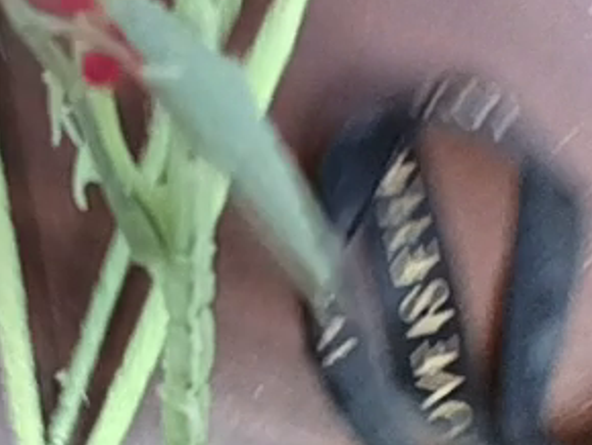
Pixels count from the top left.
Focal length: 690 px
(1) Camera-to-spot at (x=317, y=186) range? Use millimeters. Tell me briefly.
Solution: Somewhere near 189 mm.
(2) Camera-to-spot at (x=556, y=290) range? Use millimeters. Tell me briefly.
Solution: Somewhere near 212 mm.
(3) Camera-to-spot at (x=11, y=103) range? Use millimeters. Tell me briefly.
Solution: Somewhere near 164 mm.
